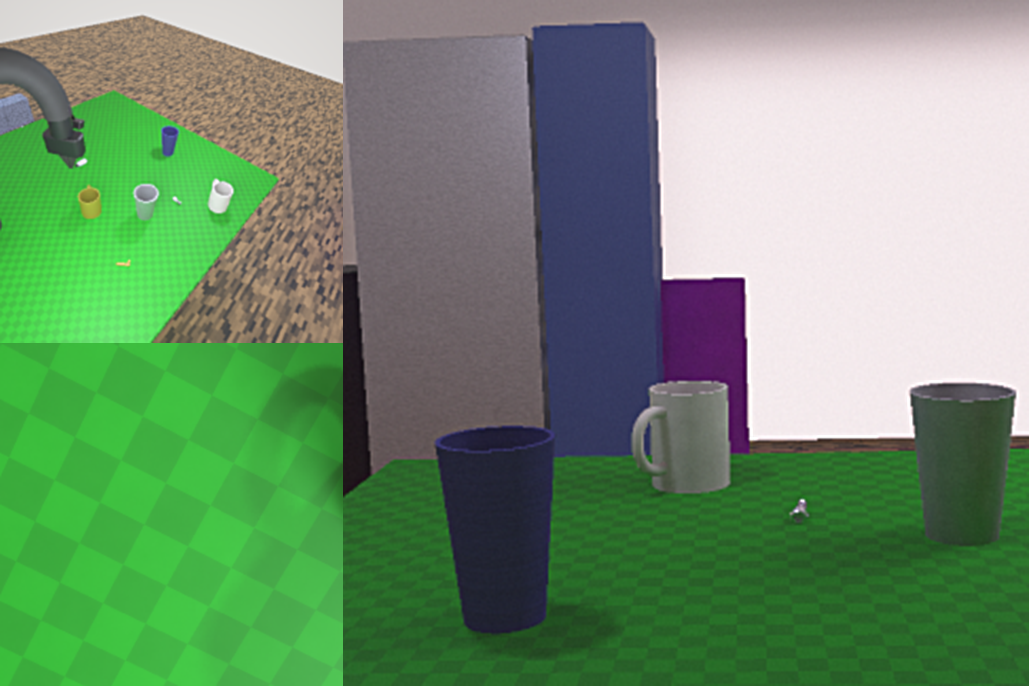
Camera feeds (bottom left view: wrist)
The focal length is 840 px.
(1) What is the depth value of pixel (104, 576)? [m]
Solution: 0.295 m.
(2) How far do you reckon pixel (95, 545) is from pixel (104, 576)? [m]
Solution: 0.012 m.
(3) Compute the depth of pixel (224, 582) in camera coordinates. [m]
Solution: 0.292 m.
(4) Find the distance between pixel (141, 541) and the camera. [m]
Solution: 0.290 m.
